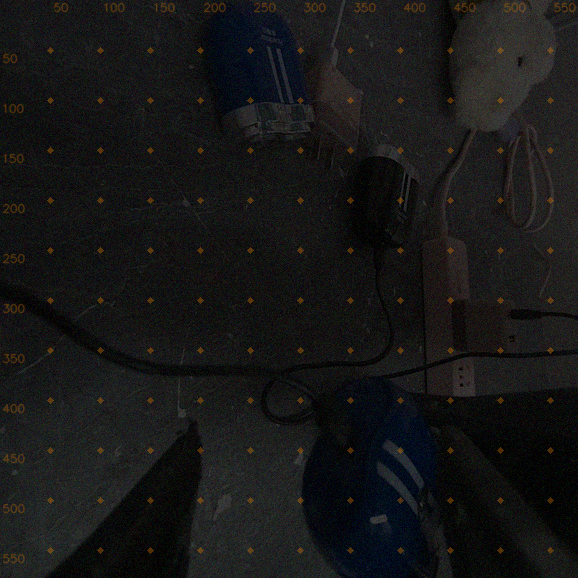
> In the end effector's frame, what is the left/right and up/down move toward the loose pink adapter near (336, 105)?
1.2 cm to the right; 5.8 cm up
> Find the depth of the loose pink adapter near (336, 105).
approximately 23.6 cm
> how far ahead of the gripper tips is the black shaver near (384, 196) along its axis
approximately 18.8 cm
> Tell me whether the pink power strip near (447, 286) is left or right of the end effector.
right
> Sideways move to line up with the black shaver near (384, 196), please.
4.7 cm to the right
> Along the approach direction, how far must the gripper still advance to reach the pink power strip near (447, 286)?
approximately 21.5 cm
